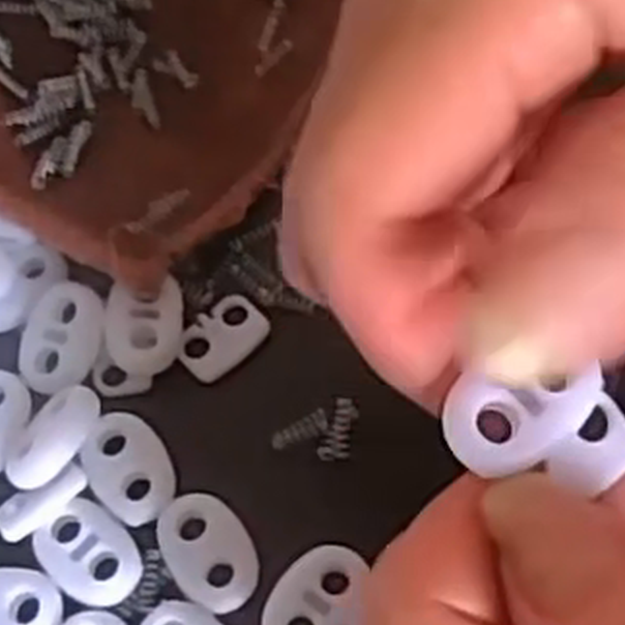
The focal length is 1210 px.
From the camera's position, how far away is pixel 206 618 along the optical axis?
218mm

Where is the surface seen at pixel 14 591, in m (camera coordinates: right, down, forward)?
(-0.054, 0.051, 0.222)

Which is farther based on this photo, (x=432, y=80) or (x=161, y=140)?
(x=161, y=140)

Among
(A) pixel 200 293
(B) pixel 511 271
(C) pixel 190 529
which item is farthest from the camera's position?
(A) pixel 200 293

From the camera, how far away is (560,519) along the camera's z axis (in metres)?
0.150

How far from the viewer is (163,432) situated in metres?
0.236

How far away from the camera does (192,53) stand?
271 millimetres

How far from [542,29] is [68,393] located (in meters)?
0.129

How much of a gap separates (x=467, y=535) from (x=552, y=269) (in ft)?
0.120

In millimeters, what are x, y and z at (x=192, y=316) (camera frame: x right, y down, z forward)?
(-25, 1, 248)

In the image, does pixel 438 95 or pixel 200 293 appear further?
pixel 200 293

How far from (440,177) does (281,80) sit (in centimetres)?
12.8

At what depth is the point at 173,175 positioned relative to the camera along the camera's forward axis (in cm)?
25.6

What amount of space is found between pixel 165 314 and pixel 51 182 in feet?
0.124

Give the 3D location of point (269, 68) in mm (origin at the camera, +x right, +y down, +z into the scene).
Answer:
(-9, -54, 269)

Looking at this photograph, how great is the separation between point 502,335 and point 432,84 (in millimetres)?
31

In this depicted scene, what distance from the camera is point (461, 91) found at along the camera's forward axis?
5.67 inches

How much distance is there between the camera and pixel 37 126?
10.27 inches

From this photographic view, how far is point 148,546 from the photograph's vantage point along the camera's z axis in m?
0.227

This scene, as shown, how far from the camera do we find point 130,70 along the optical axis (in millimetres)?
271

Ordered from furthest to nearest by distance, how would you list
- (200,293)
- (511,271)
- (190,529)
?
(200,293), (190,529), (511,271)

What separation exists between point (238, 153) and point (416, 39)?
11.8 centimetres

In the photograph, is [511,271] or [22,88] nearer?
[511,271]
